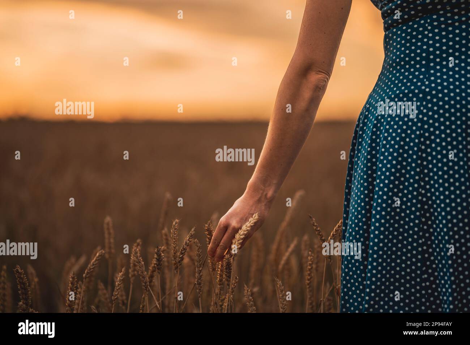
**For this image, determine the depth of the wheat stalk at column 108, row 248.**
It's about 1.36 metres away.

